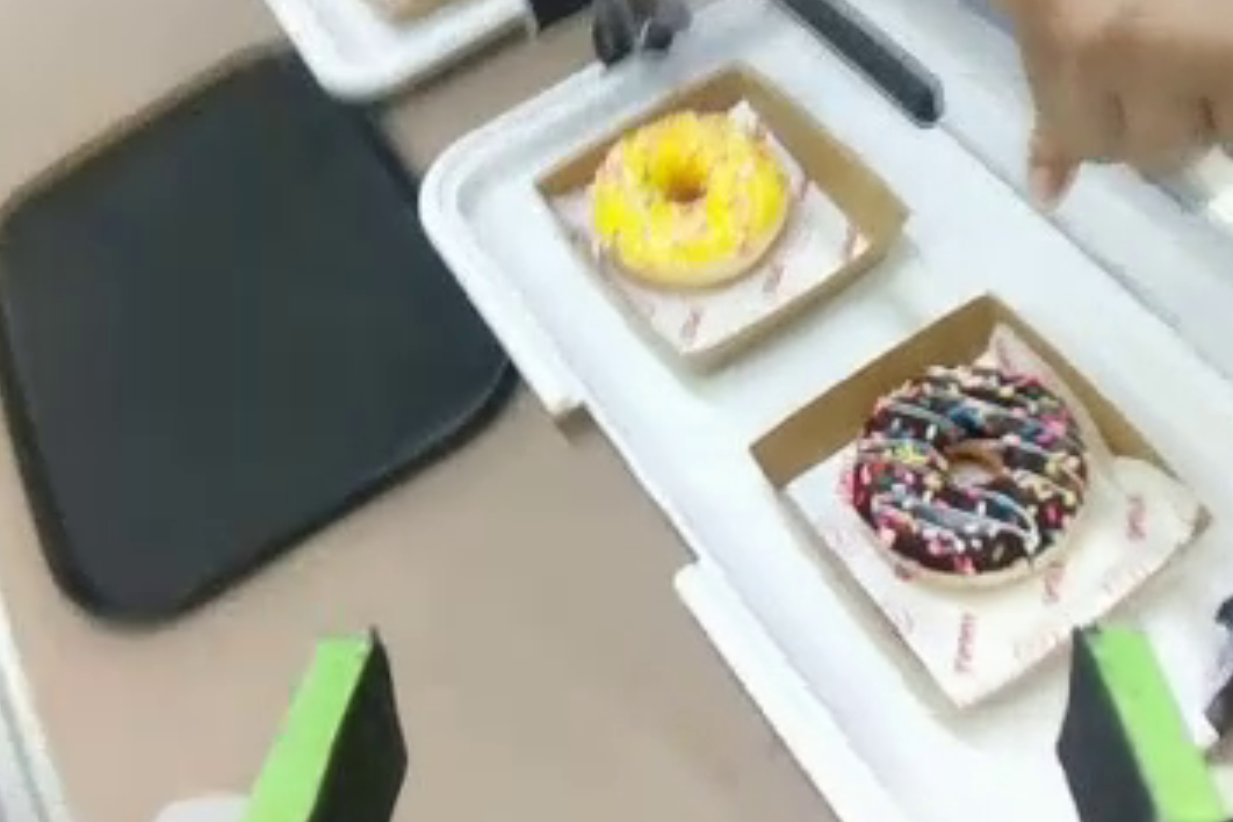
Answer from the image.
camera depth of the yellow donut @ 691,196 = 571 mm
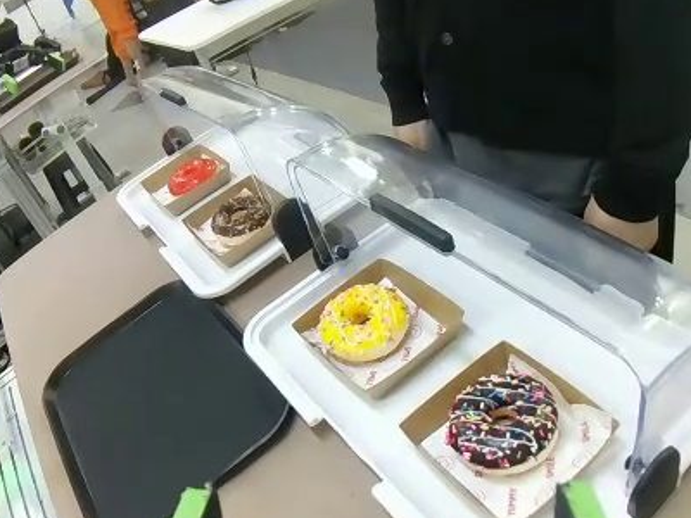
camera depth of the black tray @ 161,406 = 668 mm
